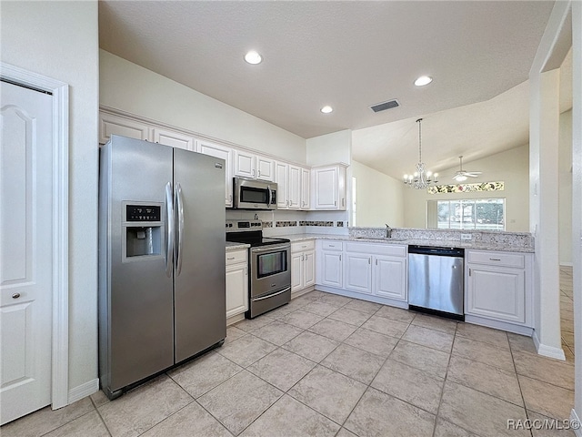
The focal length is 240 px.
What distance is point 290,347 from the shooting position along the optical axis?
2318 mm

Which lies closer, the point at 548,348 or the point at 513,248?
the point at 548,348

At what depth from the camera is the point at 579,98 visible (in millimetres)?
1366

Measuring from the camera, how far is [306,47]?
7.28ft

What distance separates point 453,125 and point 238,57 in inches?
200

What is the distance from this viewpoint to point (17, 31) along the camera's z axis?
1467 millimetres

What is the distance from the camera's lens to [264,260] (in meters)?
3.06

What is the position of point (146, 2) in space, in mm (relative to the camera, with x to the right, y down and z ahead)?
(-1047, -1569, 1759)

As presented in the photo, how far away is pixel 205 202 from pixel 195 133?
1069 mm

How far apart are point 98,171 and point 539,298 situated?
3880 mm

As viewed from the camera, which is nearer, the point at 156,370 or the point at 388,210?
the point at 156,370

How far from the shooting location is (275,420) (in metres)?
1.48

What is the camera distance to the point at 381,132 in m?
5.19

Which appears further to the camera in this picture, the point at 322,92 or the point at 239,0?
the point at 322,92

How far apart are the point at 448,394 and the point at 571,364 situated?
1.26 metres

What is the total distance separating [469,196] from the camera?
30.7ft

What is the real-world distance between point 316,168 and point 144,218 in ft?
10.5

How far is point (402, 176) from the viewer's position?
10.0 metres

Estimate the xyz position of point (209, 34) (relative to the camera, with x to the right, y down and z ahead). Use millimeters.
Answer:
(-690, -1561, 2053)

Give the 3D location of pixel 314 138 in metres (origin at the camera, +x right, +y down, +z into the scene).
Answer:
(0.45, -1.56, 4.74)

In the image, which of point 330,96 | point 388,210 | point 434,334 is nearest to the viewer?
point 434,334

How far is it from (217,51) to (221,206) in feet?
4.73

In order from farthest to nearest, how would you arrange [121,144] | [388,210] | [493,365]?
1. [388,210]
2. [493,365]
3. [121,144]
